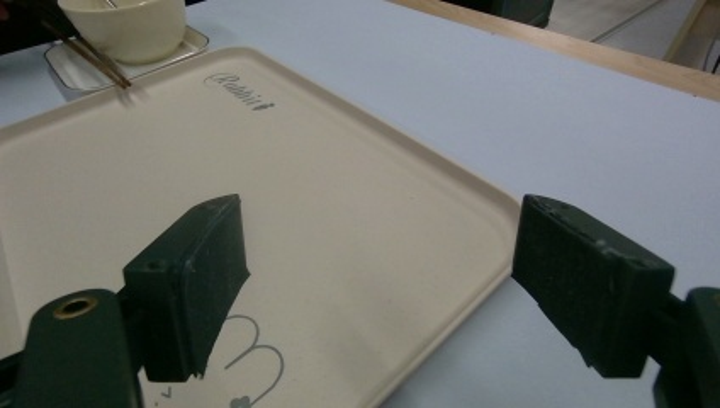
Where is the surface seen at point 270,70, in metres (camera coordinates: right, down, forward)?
(-0.092, -0.138, 0.383)

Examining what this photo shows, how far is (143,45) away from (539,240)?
0.439m

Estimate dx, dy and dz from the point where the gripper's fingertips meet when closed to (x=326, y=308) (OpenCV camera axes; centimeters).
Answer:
(-2.6, 4.8, 8.1)

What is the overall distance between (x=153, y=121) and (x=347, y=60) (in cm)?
20.4

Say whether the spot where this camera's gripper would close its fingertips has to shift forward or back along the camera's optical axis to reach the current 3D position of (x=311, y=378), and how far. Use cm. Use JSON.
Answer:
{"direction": "forward", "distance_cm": 5.7}

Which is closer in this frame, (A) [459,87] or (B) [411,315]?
(B) [411,315]

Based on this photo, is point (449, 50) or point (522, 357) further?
point (449, 50)

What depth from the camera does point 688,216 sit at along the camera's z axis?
8.96 inches

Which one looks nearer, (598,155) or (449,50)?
(598,155)

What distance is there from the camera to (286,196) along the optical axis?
255 mm

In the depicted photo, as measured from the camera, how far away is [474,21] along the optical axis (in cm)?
48.2

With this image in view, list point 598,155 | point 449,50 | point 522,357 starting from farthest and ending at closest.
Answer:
1. point 449,50
2. point 598,155
3. point 522,357

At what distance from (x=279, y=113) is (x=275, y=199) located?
4.34 inches

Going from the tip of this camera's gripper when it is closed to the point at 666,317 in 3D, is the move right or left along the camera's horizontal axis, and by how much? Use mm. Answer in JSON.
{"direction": "right", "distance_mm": 46}

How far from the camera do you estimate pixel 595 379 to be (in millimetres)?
164

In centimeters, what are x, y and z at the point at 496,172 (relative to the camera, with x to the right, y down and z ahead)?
(9.9, -2.2, 26.5)

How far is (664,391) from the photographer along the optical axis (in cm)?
6.5

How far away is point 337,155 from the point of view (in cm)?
28.3

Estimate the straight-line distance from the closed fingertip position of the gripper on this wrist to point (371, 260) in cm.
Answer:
10.4

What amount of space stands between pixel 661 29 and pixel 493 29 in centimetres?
228.0

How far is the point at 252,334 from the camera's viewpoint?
0.186 m

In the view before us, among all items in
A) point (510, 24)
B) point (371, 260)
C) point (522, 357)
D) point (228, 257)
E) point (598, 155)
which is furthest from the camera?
point (510, 24)

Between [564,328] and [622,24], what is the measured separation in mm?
2706

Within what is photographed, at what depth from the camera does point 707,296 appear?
0.062 meters

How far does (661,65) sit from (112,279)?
529 mm

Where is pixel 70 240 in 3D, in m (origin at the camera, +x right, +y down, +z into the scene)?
(-0.189, 0.024, 0.239)

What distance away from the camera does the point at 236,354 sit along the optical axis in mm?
179
